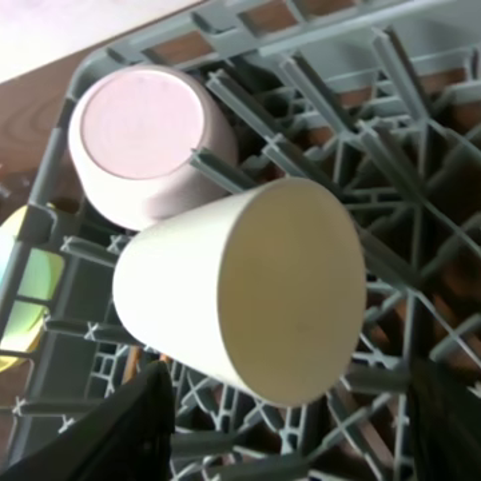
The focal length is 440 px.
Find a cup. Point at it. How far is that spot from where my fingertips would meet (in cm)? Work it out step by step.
Where the fingertips would meet: pixel (281, 397), depth ≈ 9.5 cm
Cup: pixel (239, 275), depth ≈ 12.4 cm
Forward = object depth − fingertip depth = 12.4 − 9.5 = 2.9 cm
Right of the fingertips ≈ -1.2 cm
Down from the fingertips ≈ -2.4 cm
Total distance = √(forward² + right² + down²) = √(2.9² + (-1.2)² + (-2.4)²) = 4.0 cm
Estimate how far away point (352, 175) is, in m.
0.290
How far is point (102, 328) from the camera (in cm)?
25.2
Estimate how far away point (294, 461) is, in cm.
23.2
